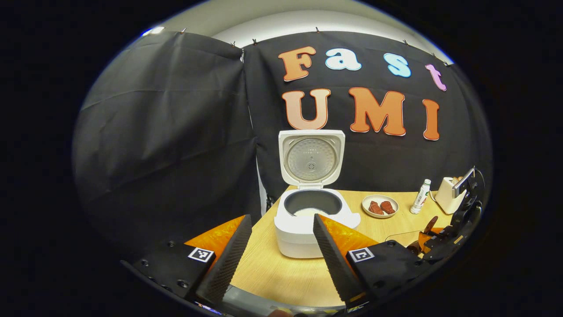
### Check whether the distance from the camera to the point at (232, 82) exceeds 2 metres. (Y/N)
N

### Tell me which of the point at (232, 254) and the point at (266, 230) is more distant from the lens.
The point at (266, 230)

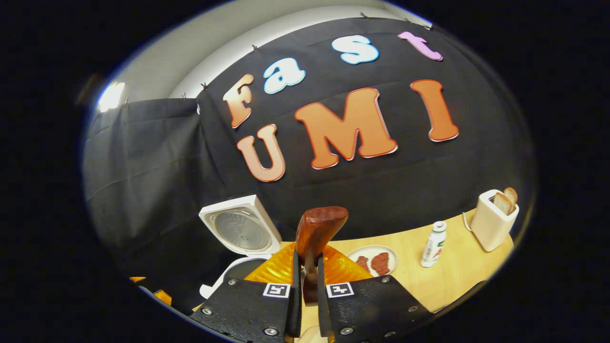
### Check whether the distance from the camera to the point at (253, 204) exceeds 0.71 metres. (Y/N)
N

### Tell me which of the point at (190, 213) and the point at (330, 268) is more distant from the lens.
The point at (190, 213)

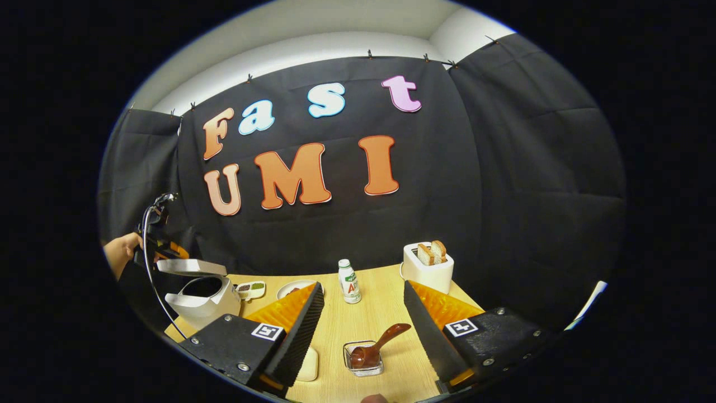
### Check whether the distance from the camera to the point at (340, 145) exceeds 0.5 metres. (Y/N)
Y

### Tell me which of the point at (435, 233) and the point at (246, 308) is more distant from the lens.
The point at (435, 233)

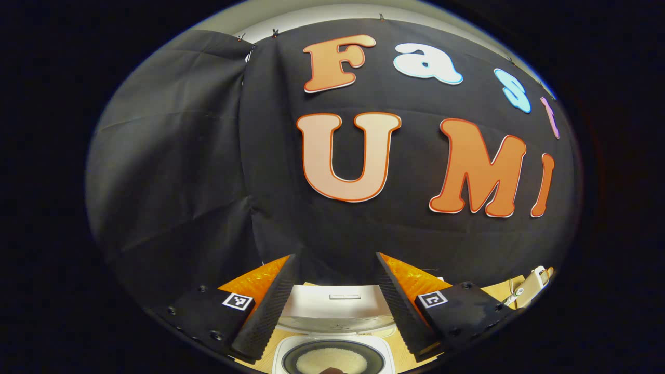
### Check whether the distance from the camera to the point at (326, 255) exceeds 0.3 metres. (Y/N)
Y

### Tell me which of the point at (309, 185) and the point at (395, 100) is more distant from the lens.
The point at (309, 185)

